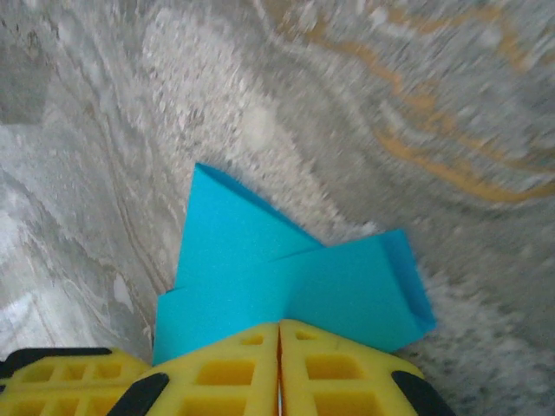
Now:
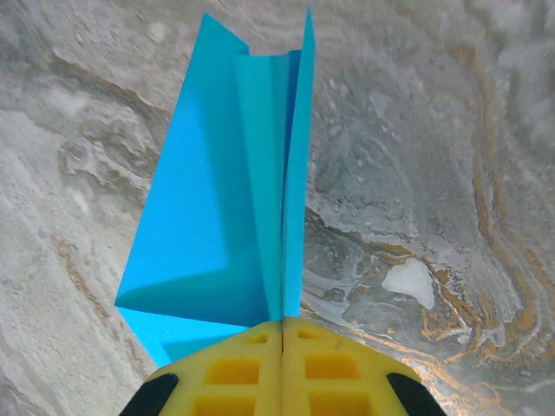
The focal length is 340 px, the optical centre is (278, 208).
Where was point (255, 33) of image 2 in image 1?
[39, 128]
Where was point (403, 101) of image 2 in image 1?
[84, 154]
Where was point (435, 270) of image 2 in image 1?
[126, 280]
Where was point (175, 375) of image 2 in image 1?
on the gripper
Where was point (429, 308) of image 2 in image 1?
[132, 312]
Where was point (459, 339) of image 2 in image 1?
[148, 336]
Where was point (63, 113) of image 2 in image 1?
[13, 206]
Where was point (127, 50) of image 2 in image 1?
[16, 157]
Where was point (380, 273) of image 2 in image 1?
[111, 288]
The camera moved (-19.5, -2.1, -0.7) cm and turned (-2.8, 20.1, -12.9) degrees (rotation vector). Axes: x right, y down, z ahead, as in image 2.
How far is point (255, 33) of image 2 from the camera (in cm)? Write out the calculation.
In image 1: (39, 128)
Lens distortion: small
Without the rotation = (39, 128) rotated by (2.8, -20.1, 12.9) degrees = (-176, -19)
Disparity in x = -176 − 255 = -431 px
Pixels from centre = -176 − 278 = -454 px
Depth = (focal length × move right − pixels from centre × move ahead) / disparity = (340 × (-19.5) − (-454) × (-0.7)) / (-431) = (-6630 − 317.8) / (-431) = -6947.8 / (-431) = 16.1 cm
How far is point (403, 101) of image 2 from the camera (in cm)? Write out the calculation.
In image 1: (84, 154)
Lens distortion: small
Without the rotation = (84, 154) rotated by (2.8, -20.1, 12.9) degrees = (-99, 42)
Disparity in x = -99 − 403 = -502 px
Pixels from centre = -99 − 278 = -377 px
Depth = (focal length × move right − pixels from centre × move ahead) / disparity = (340 × (-19.5) − (-377) × (-0.7)) / (-502) = (-6630 − 263.9) / (-502) = -6893.9 / (-502) = 13.7 cm
